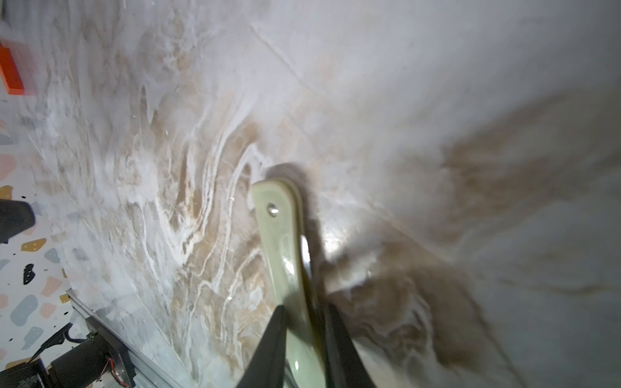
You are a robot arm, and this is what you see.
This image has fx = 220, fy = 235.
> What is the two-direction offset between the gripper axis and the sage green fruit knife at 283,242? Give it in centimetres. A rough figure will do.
1 left and 3 up
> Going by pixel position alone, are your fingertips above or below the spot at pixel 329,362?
above
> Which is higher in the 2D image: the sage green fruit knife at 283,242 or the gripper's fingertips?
the sage green fruit knife at 283,242
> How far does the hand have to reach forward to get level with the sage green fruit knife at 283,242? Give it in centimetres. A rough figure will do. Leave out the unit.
1
